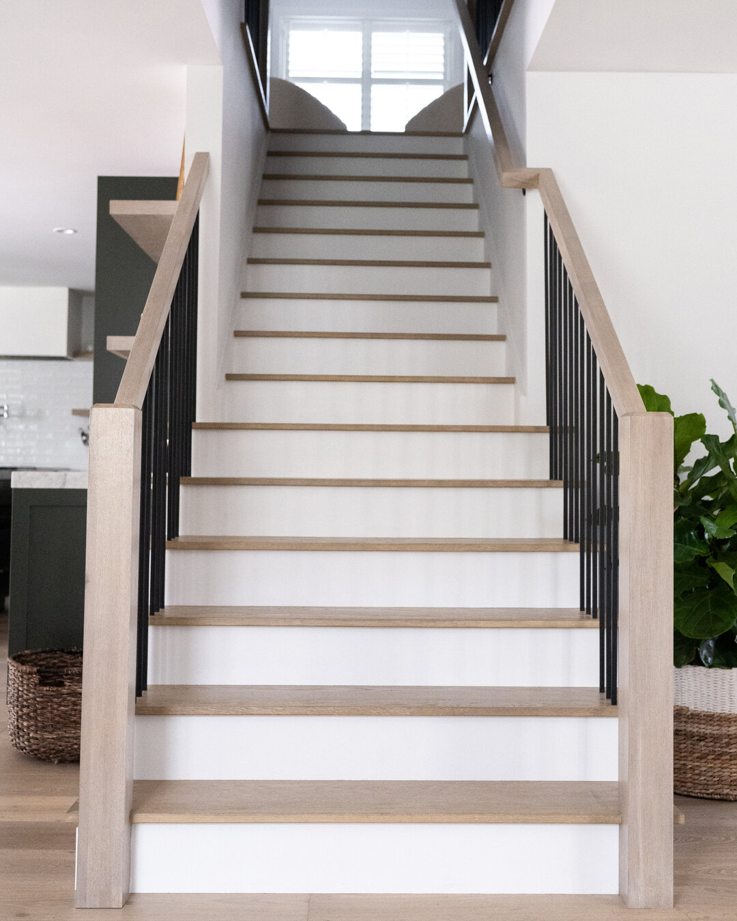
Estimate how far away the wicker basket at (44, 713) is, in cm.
278.7
